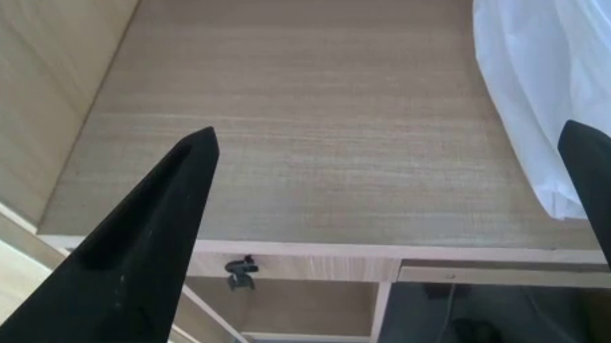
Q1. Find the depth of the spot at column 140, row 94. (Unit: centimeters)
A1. 45 cm

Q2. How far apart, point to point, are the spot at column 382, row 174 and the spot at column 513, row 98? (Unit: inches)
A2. 5 in

